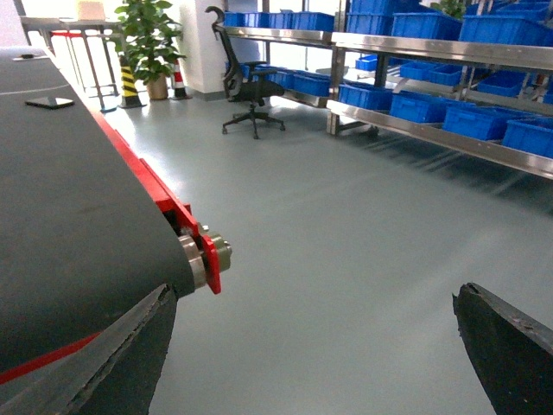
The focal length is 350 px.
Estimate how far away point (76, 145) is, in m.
0.859
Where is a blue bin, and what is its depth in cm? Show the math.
Position in the image: (530, 136)
Edge pixels: (527, 120), (527, 151)
Size in pixels = 151 - 120 = 31 px
Physical size: about 19.2 cm
Depth = focal length * physical size / size in pixels = 350 * 19.2 / 31 = 216.8 cm
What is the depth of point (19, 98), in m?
1.288
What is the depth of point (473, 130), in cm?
233.9
